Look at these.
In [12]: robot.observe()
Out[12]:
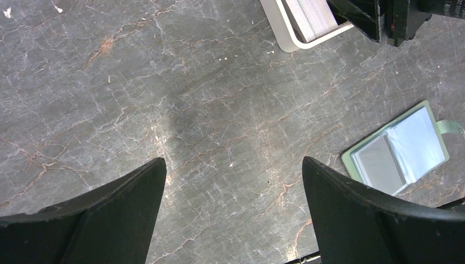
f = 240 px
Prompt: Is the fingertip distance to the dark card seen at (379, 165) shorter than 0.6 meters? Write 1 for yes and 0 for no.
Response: 1

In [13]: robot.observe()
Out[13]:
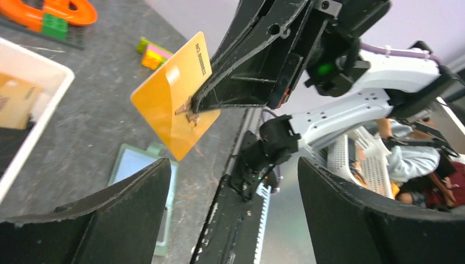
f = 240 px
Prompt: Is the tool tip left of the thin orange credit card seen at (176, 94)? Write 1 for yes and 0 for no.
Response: 0

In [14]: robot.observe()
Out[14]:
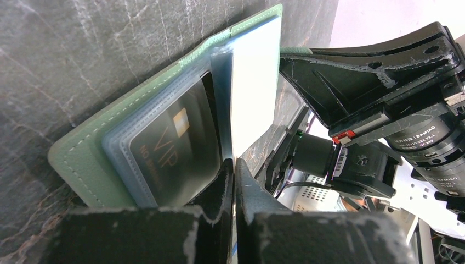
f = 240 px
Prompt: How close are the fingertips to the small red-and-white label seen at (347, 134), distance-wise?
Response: approx. 0.111 meters

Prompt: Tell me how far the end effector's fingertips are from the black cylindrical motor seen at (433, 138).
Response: approx. 0.162 meters

